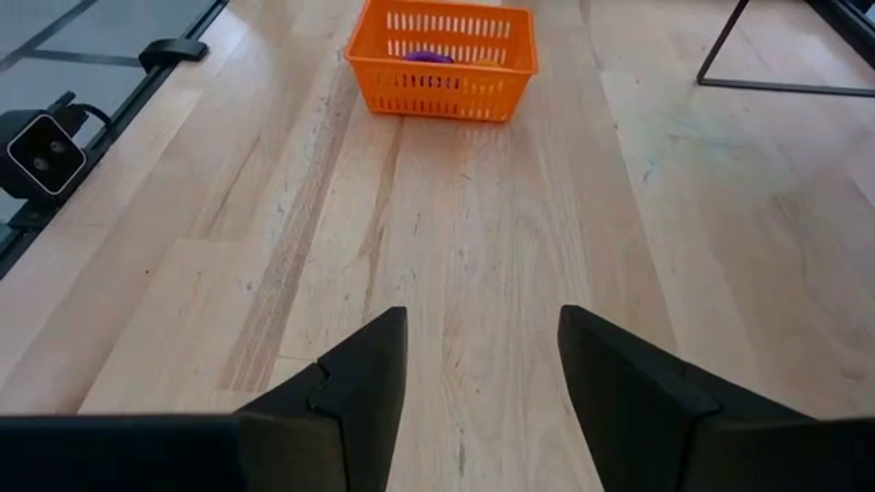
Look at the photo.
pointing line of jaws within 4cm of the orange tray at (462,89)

No.

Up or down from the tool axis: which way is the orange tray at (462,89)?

Up.

